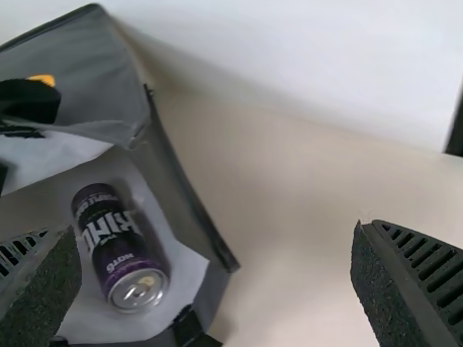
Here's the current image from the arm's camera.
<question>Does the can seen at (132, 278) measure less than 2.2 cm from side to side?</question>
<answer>no</answer>
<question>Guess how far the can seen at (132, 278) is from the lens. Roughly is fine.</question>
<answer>Its depth is about 35 cm.</answer>
